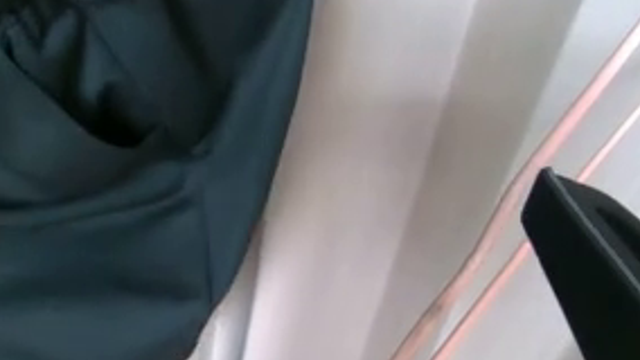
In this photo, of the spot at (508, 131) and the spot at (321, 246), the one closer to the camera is the spot at (508, 131).
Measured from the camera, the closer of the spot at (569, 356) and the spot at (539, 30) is the spot at (539, 30).
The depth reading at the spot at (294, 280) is 29 in.
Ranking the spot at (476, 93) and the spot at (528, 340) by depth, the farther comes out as the spot at (528, 340).
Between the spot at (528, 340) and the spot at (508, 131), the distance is 9 in.
